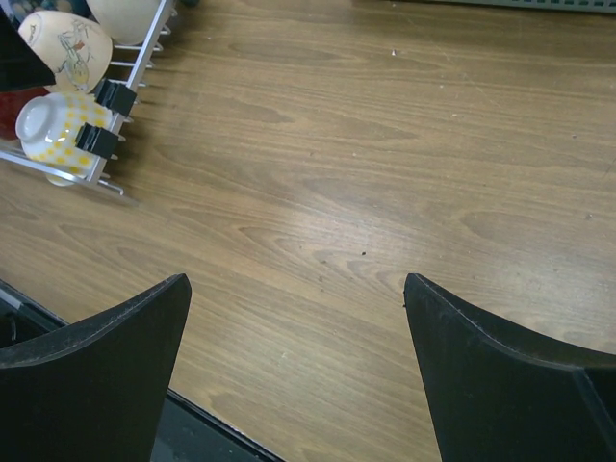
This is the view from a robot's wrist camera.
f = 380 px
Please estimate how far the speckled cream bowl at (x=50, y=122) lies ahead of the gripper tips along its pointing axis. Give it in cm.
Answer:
Close to 28 cm.
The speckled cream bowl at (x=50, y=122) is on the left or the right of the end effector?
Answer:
Left, no doubt.
